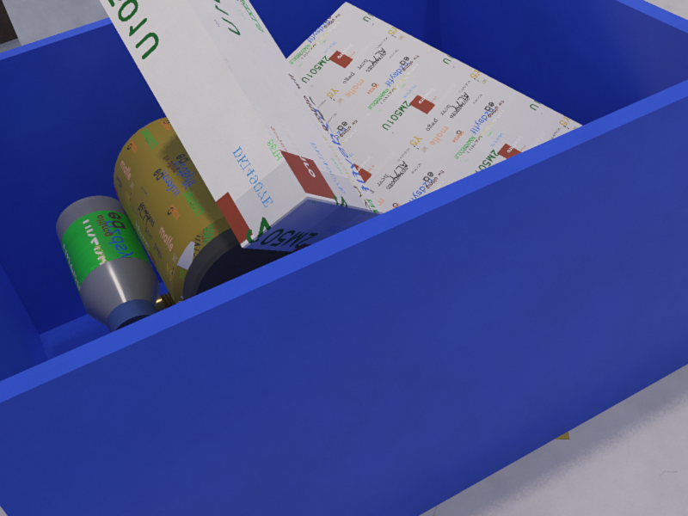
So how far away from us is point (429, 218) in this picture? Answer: 345 millimetres
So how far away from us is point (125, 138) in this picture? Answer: 579 millimetres
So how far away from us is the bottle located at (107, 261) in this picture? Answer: 493 millimetres
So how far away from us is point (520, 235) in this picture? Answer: 380 millimetres
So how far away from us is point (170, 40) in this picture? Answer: 385 millimetres
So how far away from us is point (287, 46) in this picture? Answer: 599 millimetres
